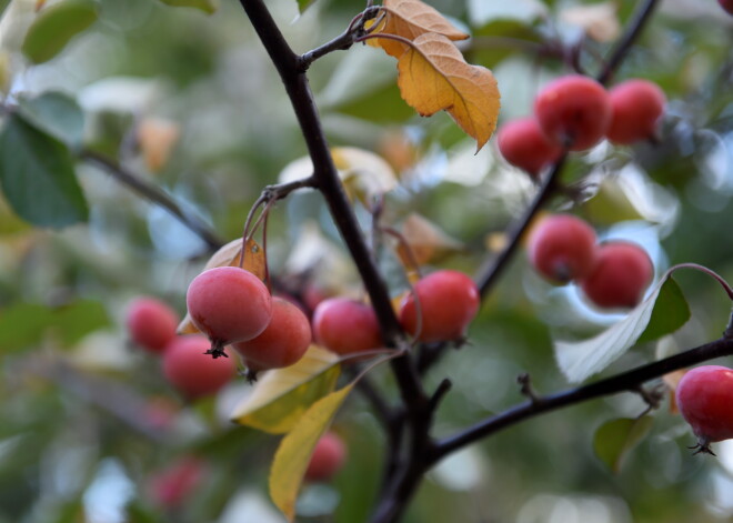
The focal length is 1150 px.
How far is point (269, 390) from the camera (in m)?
0.330
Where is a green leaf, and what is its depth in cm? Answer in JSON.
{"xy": [625, 332], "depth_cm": 29.9}
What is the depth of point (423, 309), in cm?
32.2
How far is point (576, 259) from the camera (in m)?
0.384
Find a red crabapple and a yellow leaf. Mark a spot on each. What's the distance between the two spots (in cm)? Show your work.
Red crabapple: pixel (229, 305), depth ~ 26.8 cm
Yellow leaf: pixel (449, 86), depth ~ 28.8 cm
Gap in the image plane ~ 7.6 cm
Depth gap = 28.8 - 26.8 = 2.0 cm
Total distance = sqrt(gap in the image plane**2 + depth gap**2) = sqrt(7.6**2 + 2.0**2) = 7.9 cm
